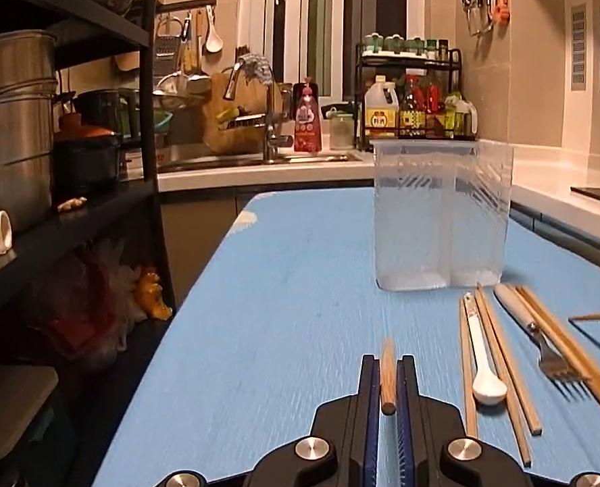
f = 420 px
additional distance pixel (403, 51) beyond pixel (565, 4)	398 mm
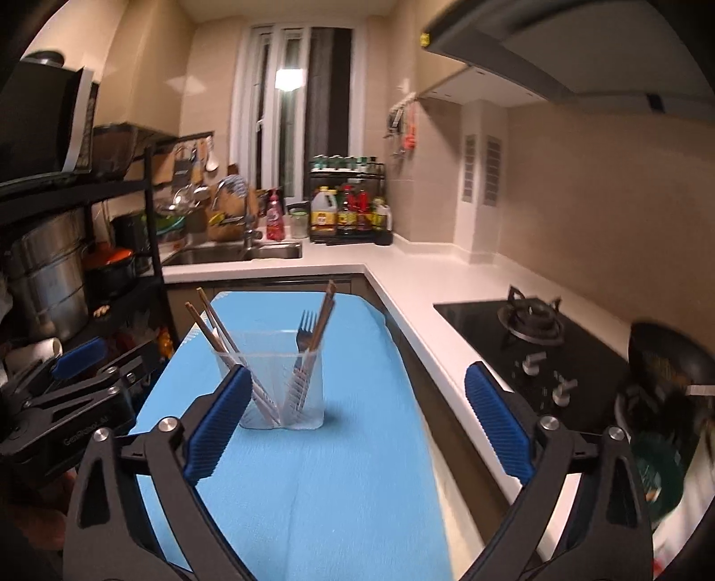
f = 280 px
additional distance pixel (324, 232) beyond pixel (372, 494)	1074 mm
